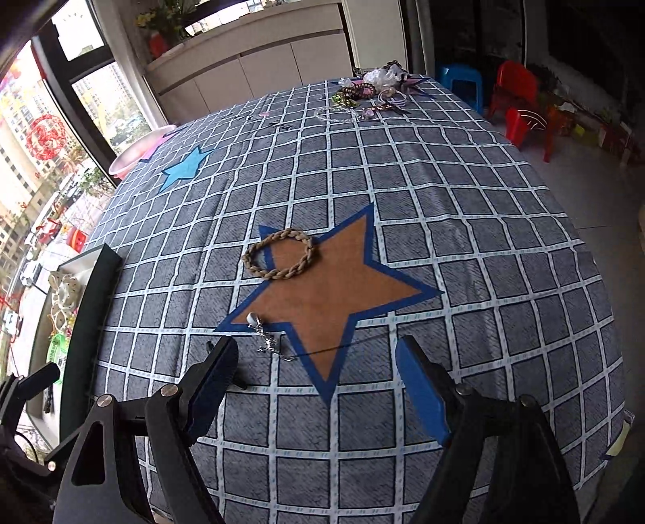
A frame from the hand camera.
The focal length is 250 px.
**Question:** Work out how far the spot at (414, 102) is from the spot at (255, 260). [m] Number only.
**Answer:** 0.387

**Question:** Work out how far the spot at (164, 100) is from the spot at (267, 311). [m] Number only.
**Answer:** 1.609

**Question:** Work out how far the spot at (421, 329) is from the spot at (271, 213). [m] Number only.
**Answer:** 0.170

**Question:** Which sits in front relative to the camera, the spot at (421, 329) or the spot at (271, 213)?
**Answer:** spot at (421, 329)

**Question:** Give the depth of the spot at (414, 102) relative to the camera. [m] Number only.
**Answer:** 0.331

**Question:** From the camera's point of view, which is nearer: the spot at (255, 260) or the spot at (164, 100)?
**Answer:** spot at (255, 260)

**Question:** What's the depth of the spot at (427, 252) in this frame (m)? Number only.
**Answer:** 0.177

